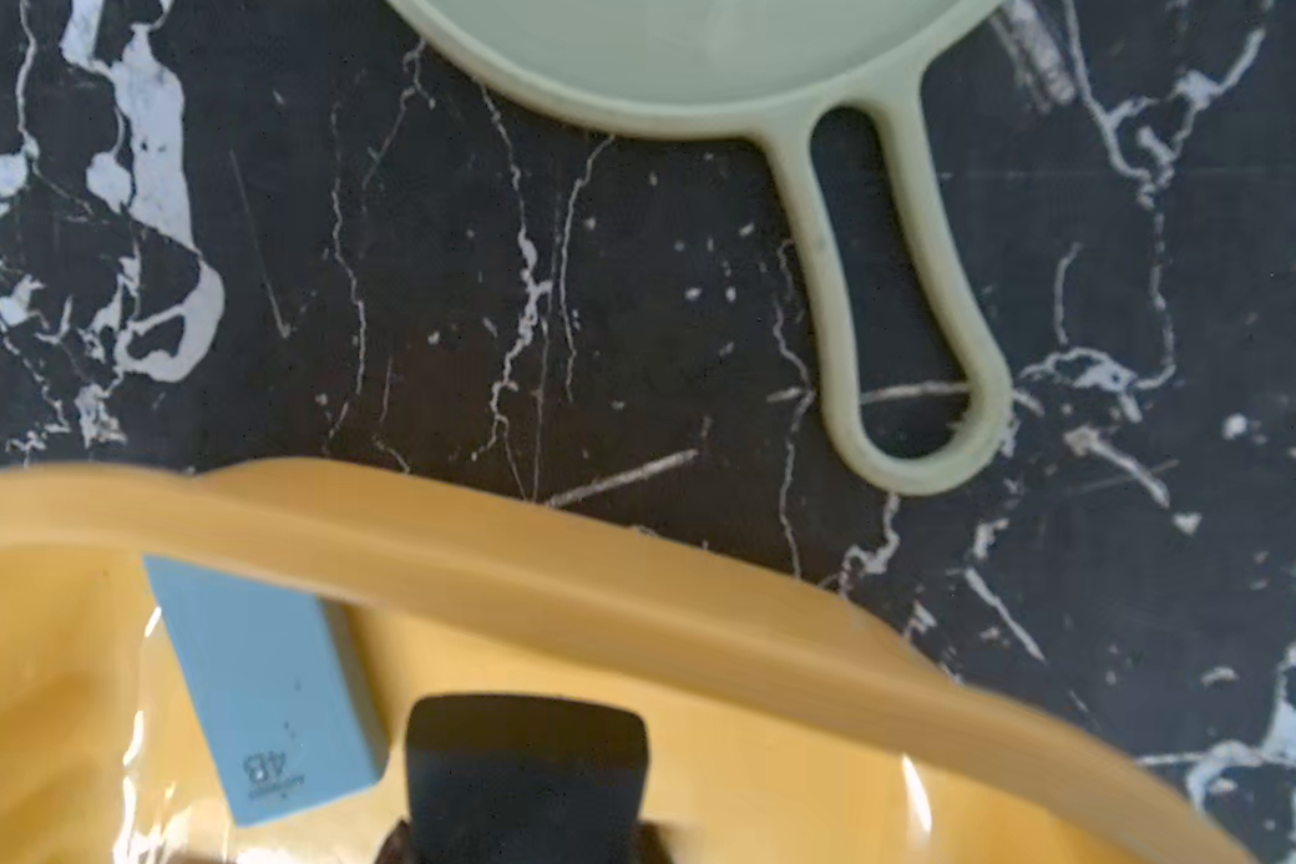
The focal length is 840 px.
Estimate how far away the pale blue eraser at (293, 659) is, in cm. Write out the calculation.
Physical size ≈ 2.6 cm
Opposite edges: (190, 697), (351, 639)
Apparent size = √((351 - 190)² + (697 - 639)²) = 171 px
Distance from the camera = focal length · physical size / apparent size = 840 · 2.6 / 171 = 12.8 cm
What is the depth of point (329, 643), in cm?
12.5
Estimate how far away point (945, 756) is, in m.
0.065
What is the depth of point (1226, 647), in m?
0.126
